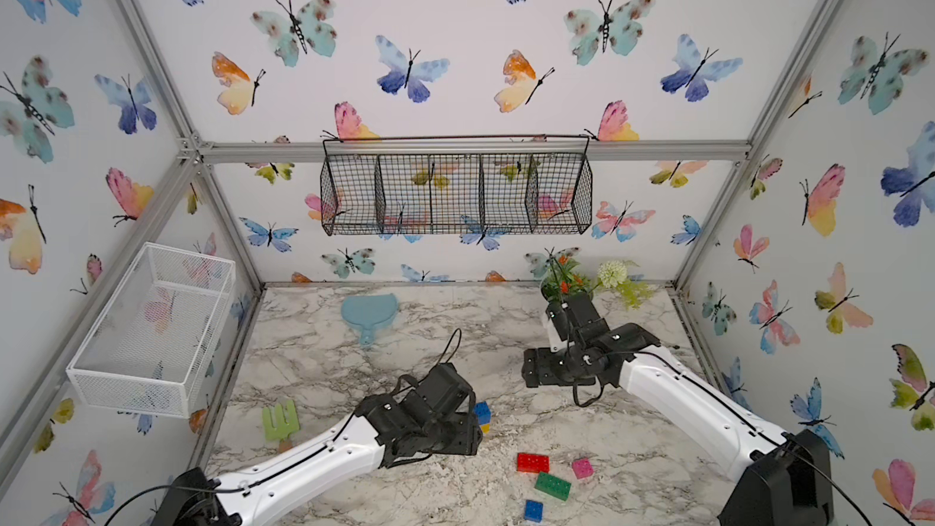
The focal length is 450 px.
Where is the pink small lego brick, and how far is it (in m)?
(583, 468), 0.886 m
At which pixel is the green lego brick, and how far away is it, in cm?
(557, 488), 86.4 cm
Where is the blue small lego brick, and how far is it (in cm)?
(533, 511), 83.7 cm
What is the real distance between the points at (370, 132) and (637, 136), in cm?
57.1
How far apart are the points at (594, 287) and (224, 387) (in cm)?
92.4
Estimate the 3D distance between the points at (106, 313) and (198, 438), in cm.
44.4
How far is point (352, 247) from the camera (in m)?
1.194
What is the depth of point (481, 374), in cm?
105.0
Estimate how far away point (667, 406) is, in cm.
53.5
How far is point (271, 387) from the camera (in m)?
1.030
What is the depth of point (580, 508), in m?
0.858
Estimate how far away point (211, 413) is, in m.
1.042
